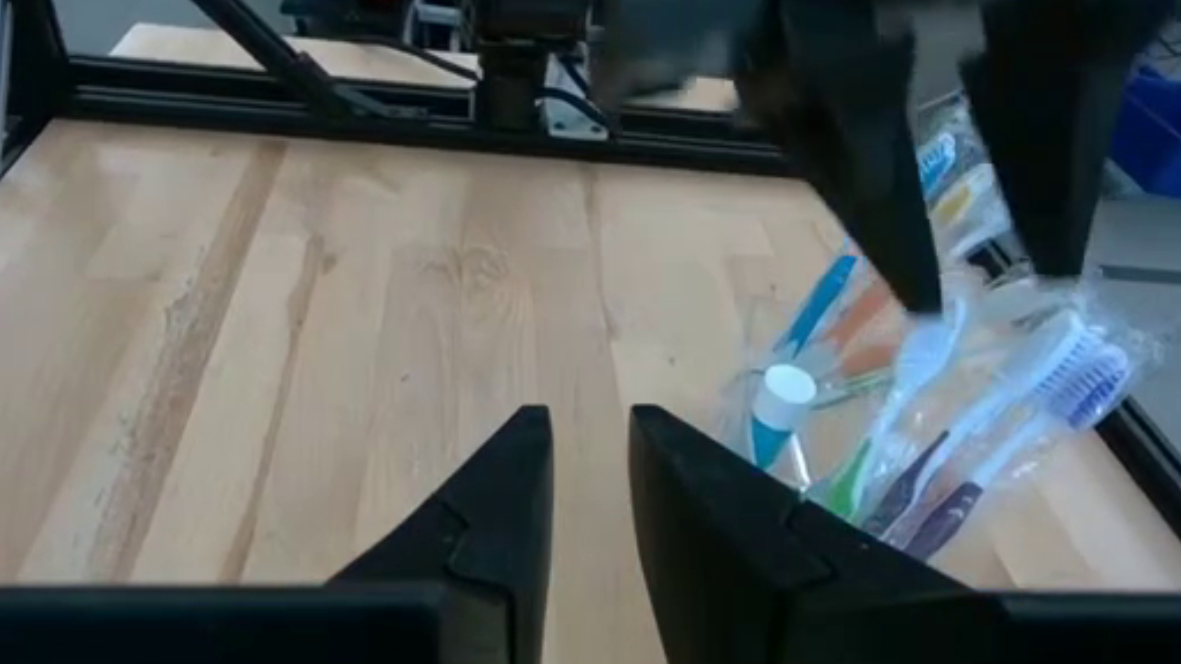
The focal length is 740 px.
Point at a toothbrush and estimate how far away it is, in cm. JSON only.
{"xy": [1062, 340], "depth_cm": 23.7}
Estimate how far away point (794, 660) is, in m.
0.06
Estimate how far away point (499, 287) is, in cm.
49.0
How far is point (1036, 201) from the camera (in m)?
0.20
